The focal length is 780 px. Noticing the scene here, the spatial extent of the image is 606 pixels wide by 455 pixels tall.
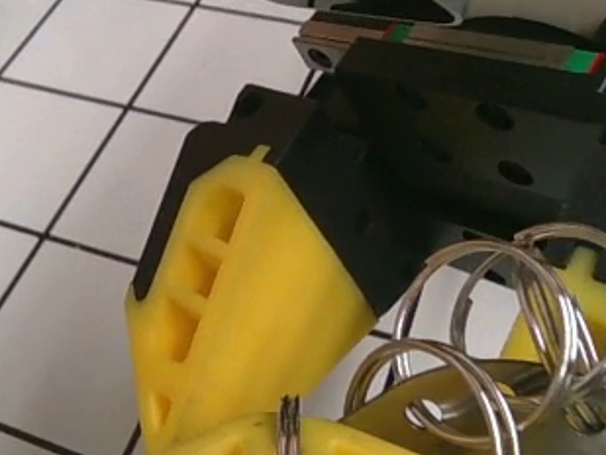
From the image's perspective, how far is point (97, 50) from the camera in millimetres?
503

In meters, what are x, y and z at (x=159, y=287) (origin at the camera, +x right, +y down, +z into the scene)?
(-0.027, 0.011, 0.147)

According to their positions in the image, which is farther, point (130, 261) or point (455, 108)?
point (130, 261)

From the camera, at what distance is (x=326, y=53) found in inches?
6.17

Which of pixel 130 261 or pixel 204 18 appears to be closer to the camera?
pixel 130 261

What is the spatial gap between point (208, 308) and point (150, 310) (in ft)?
0.05

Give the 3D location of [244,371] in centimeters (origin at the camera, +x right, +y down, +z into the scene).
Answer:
(-1.1, 2.6, 14.4)

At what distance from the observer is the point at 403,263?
17.9cm

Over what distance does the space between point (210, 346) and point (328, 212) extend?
0.117 ft

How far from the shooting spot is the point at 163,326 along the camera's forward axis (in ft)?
0.48

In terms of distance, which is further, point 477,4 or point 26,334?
point 26,334

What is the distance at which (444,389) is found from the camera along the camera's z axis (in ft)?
0.34

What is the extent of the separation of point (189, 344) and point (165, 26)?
1.328 feet

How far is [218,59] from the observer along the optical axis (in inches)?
19.27

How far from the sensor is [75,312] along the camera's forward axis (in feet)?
1.28

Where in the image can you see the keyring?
(508, 348)

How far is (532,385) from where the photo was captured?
0.10 meters
